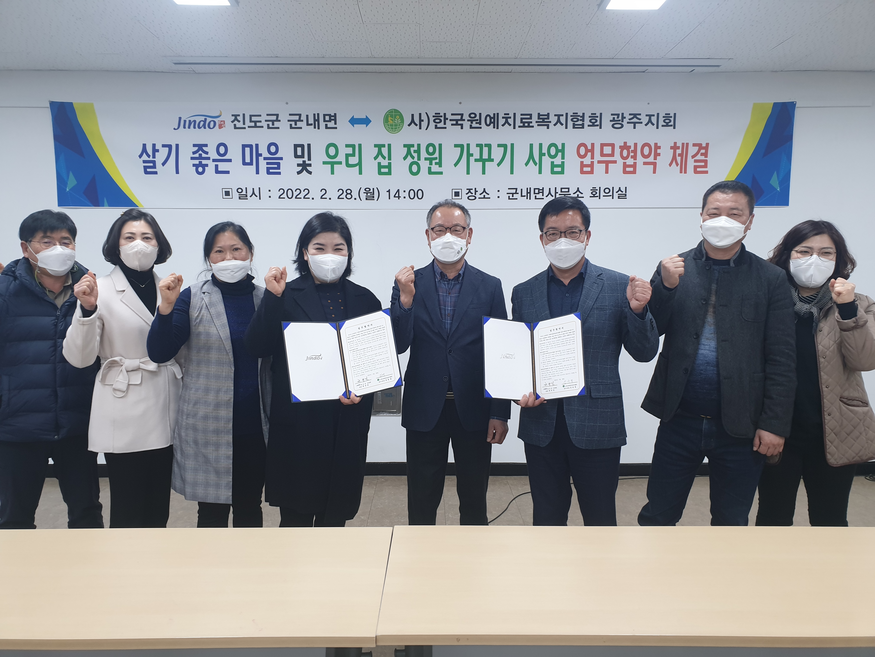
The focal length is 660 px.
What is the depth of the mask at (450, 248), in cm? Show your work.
Endpoints: (430, 248), (467, 248)
True size ≈ 14.2 cm
Size in pixels = 467 - 430 = 37 px
Distance = focal length × true size / size in pixels = 660 × 14.2 / 37 = 253.3 cm
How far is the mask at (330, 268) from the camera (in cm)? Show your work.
Endpoints: (308, 264), (347, 264)
True size ≈ 14.4 cm
Size in pixels = 347 - 308 = 39 px
Distance = focal length × true size / size in pixels = 660 × 14.4 / 39 = 243.7 cm
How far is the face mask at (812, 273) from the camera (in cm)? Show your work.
Endpoints: (789, 268), (834, 268)
True size ≈ 16.3 cm
Size in pixels = 834 - 789 = 45 px
Distance = focal length × true size / size in pixels = 660 × 16.3 / 45 = 239.1 cm
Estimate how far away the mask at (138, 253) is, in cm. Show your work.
Endpoints: (119, 254), (157, 254)
True size ≈ 14.1 cm
Size in pixels = 157 - 119 = 38 px
Distance = focal length × true size / size in pixels = 660 × 14.1 / 38 = 244.9 cm
